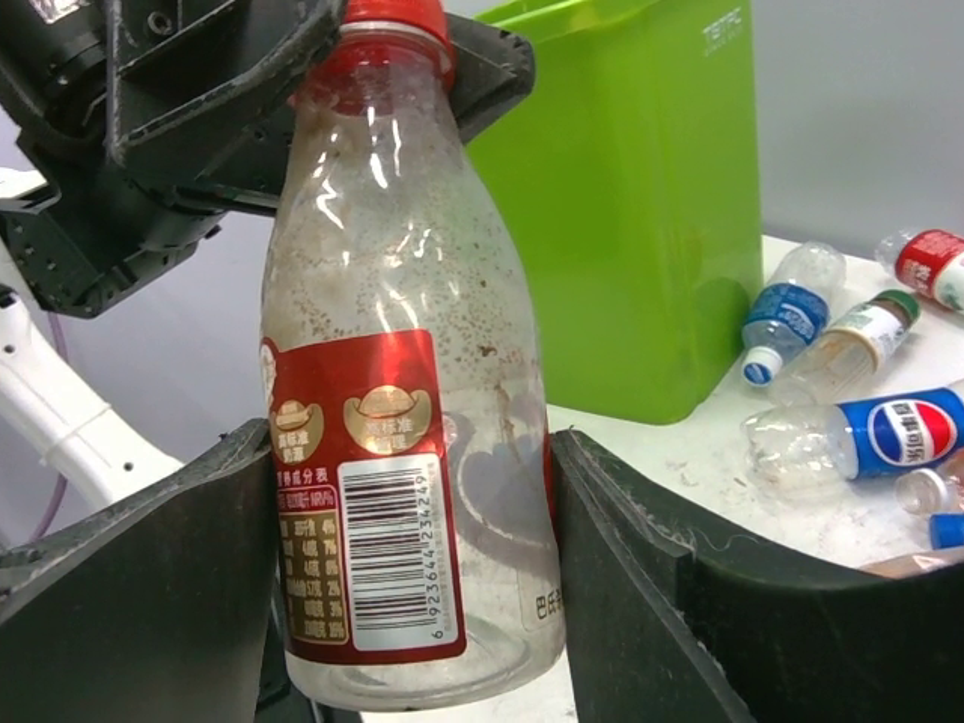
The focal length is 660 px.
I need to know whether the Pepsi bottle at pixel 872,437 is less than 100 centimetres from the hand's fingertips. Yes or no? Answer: Yes
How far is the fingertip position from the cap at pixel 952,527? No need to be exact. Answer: About 0.41 metres.
